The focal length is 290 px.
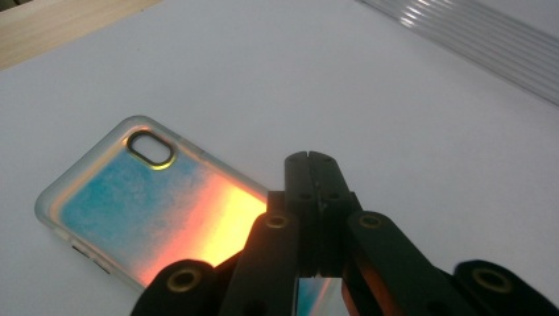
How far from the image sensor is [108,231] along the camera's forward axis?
0.144 metres

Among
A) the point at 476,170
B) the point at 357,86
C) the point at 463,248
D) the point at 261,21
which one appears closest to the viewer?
the point at 463,248

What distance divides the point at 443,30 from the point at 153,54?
248mm

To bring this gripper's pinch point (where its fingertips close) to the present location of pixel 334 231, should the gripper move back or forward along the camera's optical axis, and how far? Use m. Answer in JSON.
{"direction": "back", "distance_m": 0.041}

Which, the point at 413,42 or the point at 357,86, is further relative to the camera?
the point at 413,42

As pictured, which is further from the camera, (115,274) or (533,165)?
(533,165)

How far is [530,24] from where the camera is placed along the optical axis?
0.276 metres

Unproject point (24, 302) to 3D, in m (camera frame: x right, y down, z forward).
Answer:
(-0.114, 0.064, 0.127)

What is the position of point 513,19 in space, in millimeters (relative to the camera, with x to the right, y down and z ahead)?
(229, -137, 279)

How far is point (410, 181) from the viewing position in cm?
17.7

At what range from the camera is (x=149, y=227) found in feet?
0.485

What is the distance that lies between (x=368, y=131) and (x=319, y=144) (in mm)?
37

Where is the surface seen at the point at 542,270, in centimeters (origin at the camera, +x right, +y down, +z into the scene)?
(14.4, 6.2, 15.7)

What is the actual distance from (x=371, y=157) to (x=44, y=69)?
0.739 ft

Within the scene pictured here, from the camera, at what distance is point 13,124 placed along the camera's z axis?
0.169 metres

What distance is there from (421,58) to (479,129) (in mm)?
75

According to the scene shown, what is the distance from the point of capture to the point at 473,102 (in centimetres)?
21.7

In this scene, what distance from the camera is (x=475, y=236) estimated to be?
0.163 meters

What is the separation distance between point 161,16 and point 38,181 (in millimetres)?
152

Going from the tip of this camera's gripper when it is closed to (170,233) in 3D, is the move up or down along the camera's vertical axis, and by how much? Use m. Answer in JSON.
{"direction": "down", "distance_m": 0.032}

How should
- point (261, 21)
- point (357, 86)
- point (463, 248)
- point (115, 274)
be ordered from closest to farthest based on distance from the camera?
point (115, 274)
point (463, 248)
point (357, 86)
point (261, 21)

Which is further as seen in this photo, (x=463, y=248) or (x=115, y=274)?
(x=463, y=248)

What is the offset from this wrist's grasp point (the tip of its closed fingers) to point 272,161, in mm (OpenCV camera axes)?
(-14, -6, 61)

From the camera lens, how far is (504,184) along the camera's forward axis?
182 millimetres

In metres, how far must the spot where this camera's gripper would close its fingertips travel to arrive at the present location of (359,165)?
0.077

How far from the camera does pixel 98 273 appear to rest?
135 millimetres
